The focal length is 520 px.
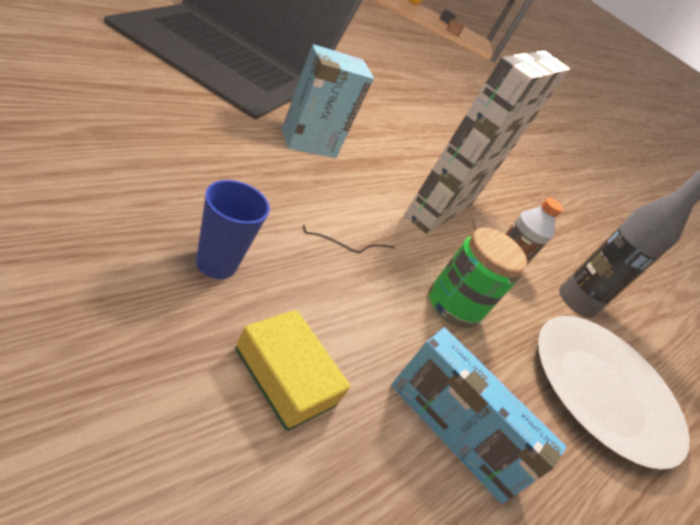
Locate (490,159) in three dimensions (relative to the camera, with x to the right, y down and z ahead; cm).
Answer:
(22.7, -16.7, 84.3)

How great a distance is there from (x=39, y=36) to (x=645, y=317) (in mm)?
1144

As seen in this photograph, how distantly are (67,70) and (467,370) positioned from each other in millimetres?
720

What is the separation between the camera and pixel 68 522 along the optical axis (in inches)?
15.38

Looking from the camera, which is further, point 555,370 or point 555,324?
point 555,324

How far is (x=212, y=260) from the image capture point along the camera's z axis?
0.593 m

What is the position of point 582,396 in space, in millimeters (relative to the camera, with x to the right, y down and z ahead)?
(326, 188, 731)

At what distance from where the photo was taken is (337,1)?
103.1 cm

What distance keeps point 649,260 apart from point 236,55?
0.820 meters

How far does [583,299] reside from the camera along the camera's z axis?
870 mm

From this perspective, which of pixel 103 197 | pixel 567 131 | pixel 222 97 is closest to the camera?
pixel 103 197

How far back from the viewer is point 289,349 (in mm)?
535

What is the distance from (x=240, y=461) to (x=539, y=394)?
0.423m

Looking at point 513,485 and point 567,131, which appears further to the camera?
point 567,131

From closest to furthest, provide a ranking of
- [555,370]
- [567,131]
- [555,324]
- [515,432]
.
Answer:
[515,432], [555,370], [555,324], [567,131]

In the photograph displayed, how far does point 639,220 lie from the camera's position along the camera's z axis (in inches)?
31.02

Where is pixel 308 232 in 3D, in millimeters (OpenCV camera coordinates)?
(-58, -43, 742)

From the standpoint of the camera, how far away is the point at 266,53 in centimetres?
107.3

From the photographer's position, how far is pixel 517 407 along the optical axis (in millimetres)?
540

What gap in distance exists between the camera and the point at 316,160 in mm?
893

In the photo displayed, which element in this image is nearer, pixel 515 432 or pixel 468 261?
pixel 515 432

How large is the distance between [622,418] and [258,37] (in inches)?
37.39

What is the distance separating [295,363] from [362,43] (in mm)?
1124
